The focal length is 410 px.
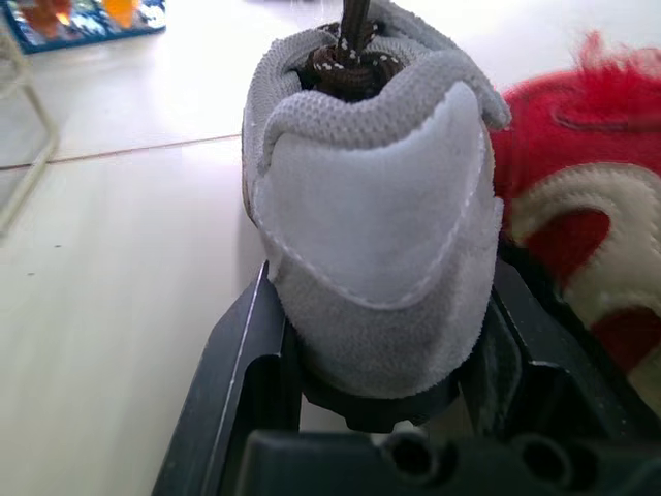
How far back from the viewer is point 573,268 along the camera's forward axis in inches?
2.92

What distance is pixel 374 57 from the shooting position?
0.234 feet

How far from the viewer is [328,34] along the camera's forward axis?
0.258 feet

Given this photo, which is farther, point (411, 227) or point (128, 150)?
point (128, 150)

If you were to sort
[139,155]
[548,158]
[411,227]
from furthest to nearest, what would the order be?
[139,155] → [548,158] → [411,227]

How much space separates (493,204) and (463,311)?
0.73 inches

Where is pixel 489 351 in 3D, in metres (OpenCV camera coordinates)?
(0.026, 0.017, 0.067)

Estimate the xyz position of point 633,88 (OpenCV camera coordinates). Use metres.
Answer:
(0.059, -0.031, 0.079)

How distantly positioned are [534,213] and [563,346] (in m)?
0.03

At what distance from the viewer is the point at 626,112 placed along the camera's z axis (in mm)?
78

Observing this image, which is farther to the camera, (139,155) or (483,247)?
(139,155)

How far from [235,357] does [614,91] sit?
88 millimetres

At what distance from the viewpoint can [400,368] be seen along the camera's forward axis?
2.46 inches

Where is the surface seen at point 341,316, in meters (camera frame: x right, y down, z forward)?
(0.001, 0.010, 0.060)

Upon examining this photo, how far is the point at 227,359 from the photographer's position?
62 millimetres

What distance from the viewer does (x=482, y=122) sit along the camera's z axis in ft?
0.21

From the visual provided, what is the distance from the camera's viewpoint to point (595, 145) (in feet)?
0.25

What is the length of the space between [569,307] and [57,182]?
20.1 cm

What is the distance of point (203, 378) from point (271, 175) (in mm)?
33

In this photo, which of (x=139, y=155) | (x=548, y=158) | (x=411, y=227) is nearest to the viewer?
(x=411, y=227)

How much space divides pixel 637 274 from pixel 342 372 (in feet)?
0.17

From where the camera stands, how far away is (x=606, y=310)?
6.9 cm
